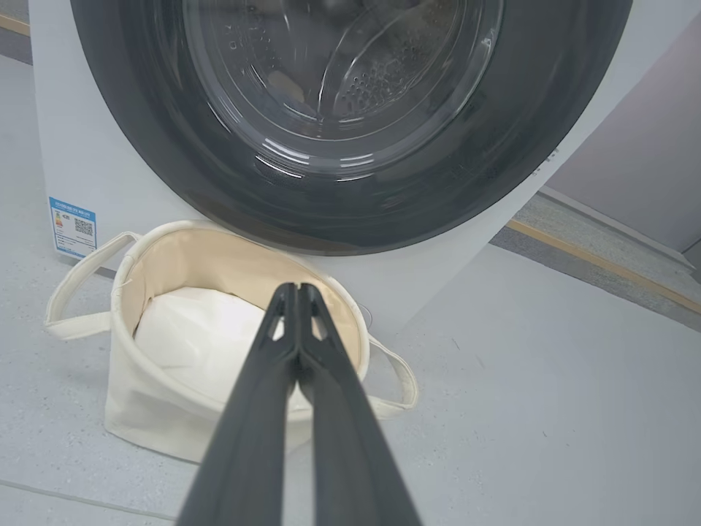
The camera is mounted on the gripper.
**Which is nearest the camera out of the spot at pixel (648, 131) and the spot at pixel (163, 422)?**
That's the spot at pixel (163, 422).

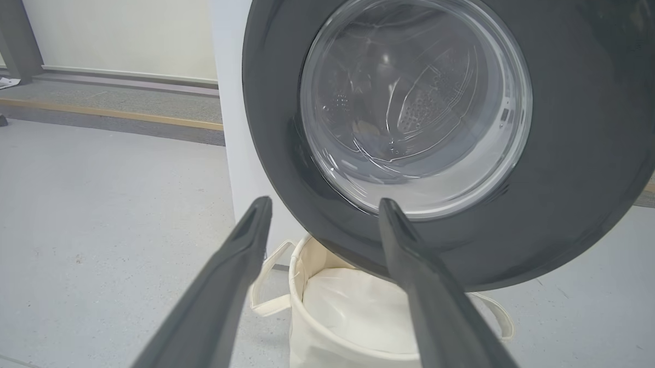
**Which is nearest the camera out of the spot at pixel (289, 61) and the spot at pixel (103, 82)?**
That's the spot at pixel (289, 61).

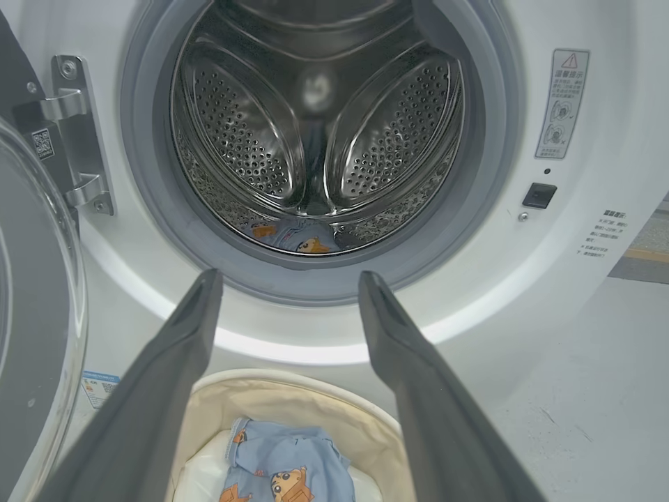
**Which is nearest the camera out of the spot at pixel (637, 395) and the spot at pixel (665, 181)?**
That's the spot at pixel (665, 181).

